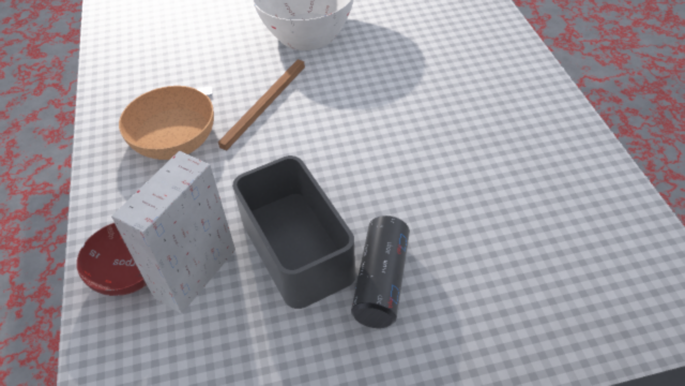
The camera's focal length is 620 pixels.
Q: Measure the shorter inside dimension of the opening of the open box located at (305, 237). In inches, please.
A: 3.4 inches.
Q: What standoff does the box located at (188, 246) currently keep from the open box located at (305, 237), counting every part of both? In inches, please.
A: 0.9 inches.
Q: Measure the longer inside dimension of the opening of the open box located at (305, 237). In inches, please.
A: 6.4 inches.
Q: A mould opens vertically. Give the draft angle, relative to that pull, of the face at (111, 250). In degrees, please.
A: 52 deg.
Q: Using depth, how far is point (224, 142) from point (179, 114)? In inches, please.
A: 4.4 inches.
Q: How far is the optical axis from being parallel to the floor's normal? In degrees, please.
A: 41 deg.
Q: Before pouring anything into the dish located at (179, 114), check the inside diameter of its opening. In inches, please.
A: 5.4 inches.
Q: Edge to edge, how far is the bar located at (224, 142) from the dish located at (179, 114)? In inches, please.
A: 0.7 inches.
